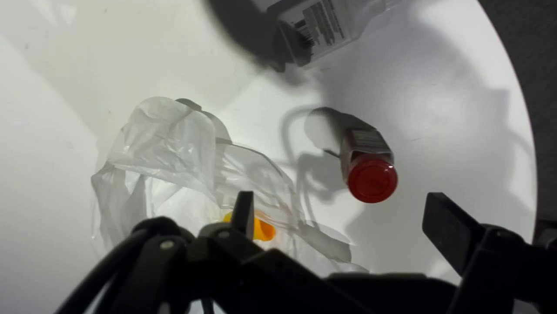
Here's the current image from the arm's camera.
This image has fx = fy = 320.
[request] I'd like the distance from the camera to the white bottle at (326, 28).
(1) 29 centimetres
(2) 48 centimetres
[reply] 1
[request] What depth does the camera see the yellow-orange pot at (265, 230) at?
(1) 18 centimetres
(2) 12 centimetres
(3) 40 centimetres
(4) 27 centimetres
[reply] 3
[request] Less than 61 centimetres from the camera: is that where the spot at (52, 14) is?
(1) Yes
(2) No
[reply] 1
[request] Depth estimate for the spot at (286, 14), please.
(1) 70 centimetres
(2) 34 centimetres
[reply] 2
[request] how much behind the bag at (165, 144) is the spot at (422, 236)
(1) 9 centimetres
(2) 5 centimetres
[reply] 1
